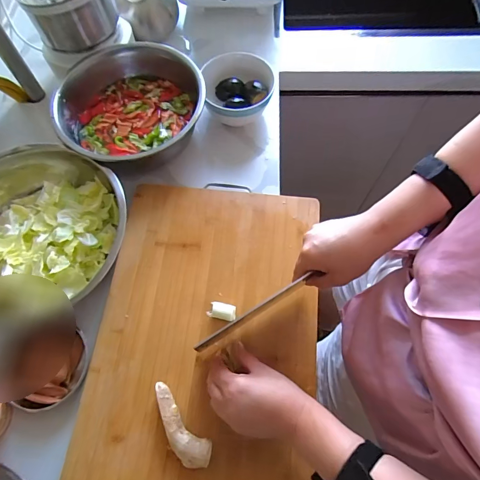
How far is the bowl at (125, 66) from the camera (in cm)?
60.8
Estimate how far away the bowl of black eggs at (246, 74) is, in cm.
63.6
